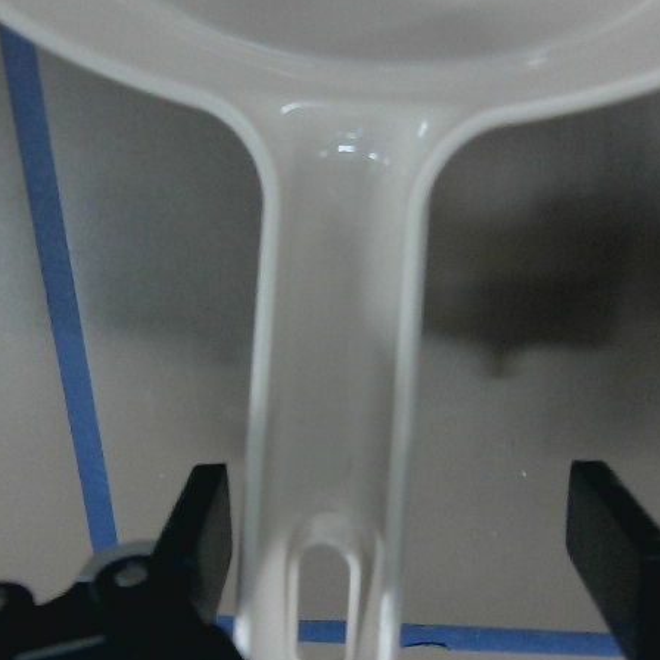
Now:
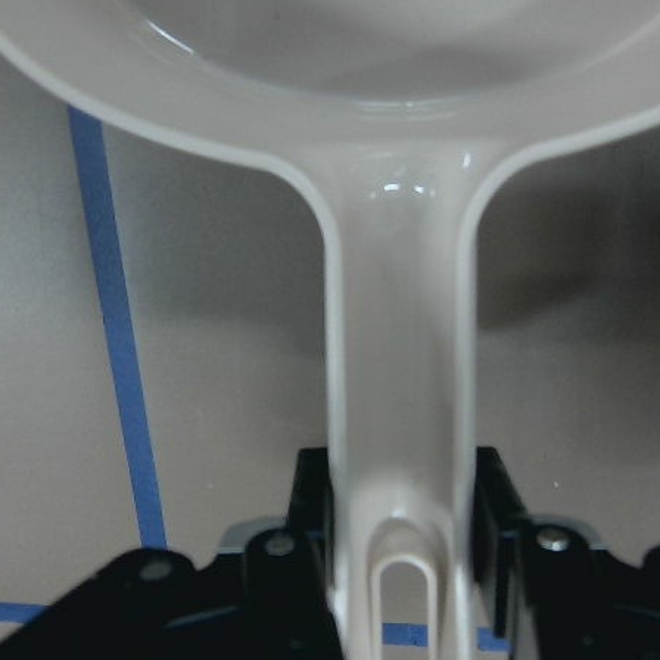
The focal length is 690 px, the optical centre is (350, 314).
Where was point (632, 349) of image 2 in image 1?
[603, 332]
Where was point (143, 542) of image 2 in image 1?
[91, 531]
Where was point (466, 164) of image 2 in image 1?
[422, 130]
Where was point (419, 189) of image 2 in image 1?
[373, 155]
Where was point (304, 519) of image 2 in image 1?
on the gripper
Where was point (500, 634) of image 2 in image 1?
on the gripper
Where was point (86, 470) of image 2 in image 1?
[31, 460]
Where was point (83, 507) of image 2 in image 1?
[28, 499]
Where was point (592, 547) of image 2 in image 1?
on the gripper
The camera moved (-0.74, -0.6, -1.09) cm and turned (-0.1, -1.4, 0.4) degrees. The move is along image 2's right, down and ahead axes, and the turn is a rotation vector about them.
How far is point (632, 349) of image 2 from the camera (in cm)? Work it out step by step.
In image 1: (603, 332)
Lens distortion: small
With the camera's turn undone = (603, 332) rotated by (0.1, 1.4, -0.4) degrees = (622, 329)
Shift in y = 329 - 349 = -20 px
Pixels from centre = 329 - 314 = 15 px
Depth = (focal length * move down - pixels from centre * move ahead) / shift = (690 * (-0.6) - 15 * (-1.09)) / (-20) = (-414 - (-16.35)) / (-20) = -397.65 / (-20) = 19.9 cm
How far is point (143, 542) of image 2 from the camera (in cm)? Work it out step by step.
In image 1: (91, 531)
Lens distortion: small
With the camera's turn undone = (91, 531) rotated by (0.1, 1.4, -0.4) degrees = (112, 530)
Shift in x = 112 - 143 = -31 px
Pixels from centre = 112 - 350 = -238 px
Depth = (focal length * move right - pixels from centre * move ahead) / shift = (690 * (-0.74) - (-238) * (-1.09)) / (-31) = (-510.6 - 259.42) / (-31) = -770.02 / (-31) = 24.8 cm
